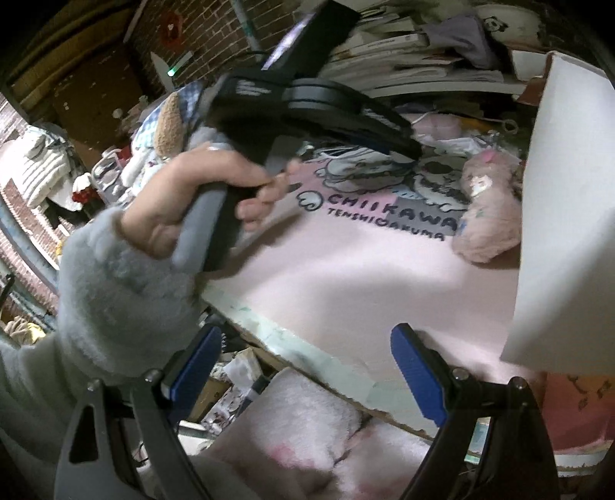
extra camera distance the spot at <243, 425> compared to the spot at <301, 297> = 0.118 m
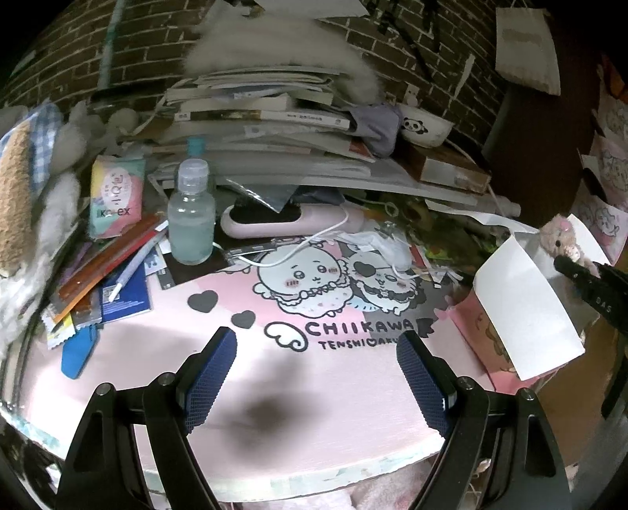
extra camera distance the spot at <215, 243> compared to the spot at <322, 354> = 0.057 m
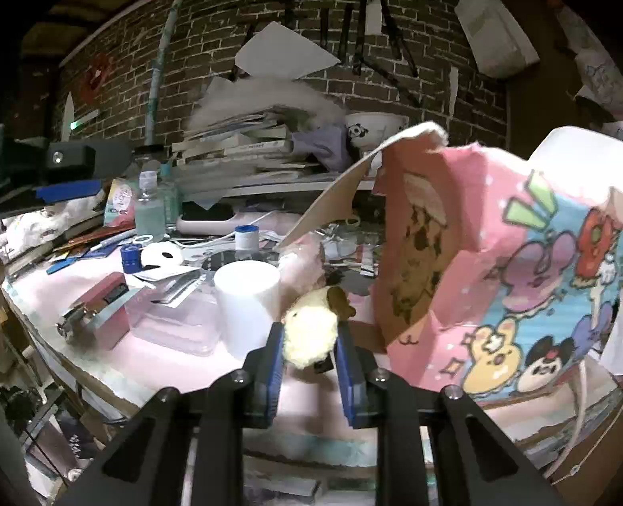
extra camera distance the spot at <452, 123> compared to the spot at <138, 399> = 0.471 m
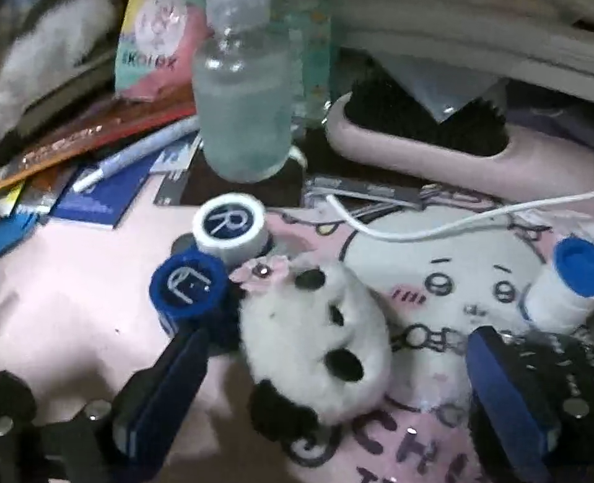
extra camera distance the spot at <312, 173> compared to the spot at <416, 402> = 0.077 m
